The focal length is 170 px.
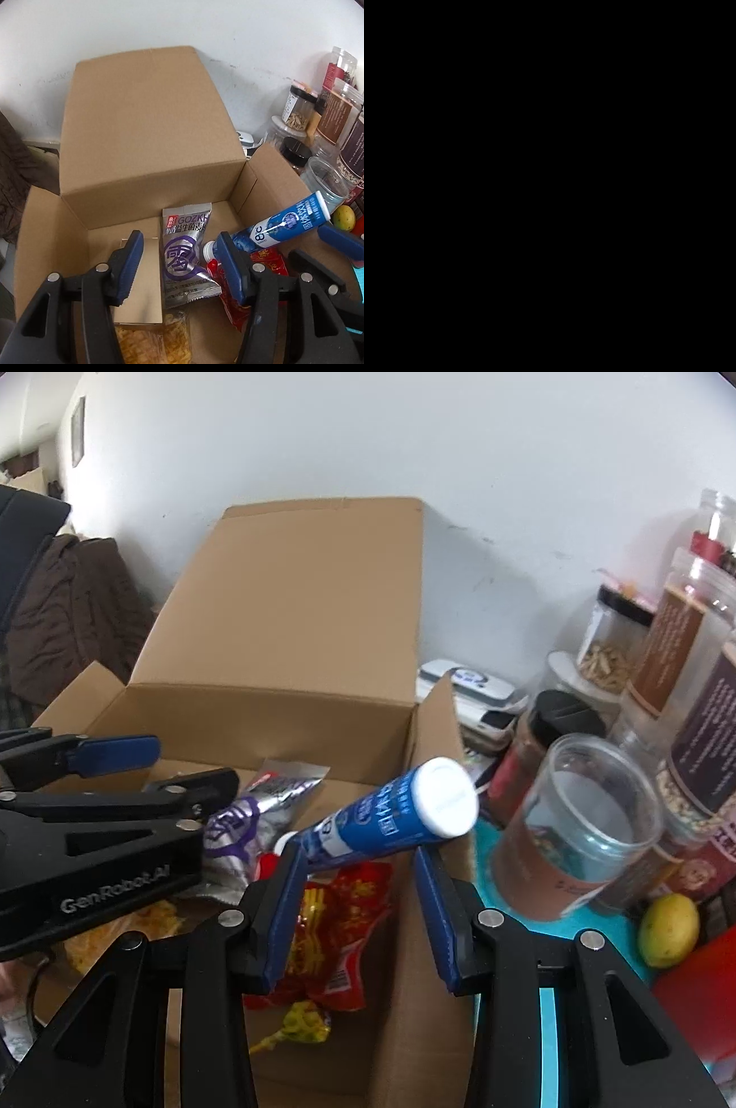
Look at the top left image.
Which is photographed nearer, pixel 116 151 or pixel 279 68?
pixel 116 151

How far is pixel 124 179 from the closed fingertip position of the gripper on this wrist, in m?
0.087

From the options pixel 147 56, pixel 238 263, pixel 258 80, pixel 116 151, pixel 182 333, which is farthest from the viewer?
pixel 258 80

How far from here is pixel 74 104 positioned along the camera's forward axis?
18.9cm

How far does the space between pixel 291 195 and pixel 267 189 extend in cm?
3.3

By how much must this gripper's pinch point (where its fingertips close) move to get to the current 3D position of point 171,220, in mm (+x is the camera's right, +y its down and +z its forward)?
(-10, 9, 87)

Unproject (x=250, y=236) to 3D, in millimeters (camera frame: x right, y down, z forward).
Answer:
(69, 54, 157)

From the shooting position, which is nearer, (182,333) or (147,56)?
(182,333)

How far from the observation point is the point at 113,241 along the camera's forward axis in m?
0.213

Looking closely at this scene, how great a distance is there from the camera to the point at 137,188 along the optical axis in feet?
0.624

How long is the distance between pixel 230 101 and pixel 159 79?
171 millimetres

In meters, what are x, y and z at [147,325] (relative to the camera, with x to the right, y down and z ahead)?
(-0.034, 0.141, 0.123)

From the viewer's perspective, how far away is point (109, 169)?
0.576 ft

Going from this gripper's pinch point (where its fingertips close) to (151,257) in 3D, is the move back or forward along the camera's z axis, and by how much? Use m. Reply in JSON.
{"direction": "forward", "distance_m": 0.034}

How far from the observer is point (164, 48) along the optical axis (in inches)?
9.72

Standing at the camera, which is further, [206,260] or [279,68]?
[279,68]

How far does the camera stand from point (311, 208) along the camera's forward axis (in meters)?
0.110

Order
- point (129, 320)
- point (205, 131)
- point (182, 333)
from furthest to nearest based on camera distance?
point (205, 131) → point (182, 333) → point (129, 320)

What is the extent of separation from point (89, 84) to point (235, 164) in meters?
0.241

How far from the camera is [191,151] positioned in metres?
0.199

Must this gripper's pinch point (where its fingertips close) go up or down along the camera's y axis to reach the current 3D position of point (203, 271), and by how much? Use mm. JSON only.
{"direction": "down", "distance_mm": 51}

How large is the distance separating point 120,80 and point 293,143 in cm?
28.8

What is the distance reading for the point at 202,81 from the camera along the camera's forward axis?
233 mm

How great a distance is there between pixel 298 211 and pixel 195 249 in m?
0.112

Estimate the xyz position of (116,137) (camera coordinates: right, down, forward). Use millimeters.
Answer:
(-75, -53, 187)

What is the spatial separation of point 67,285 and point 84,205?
5.47 inches

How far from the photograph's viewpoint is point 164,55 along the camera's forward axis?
0.788ft
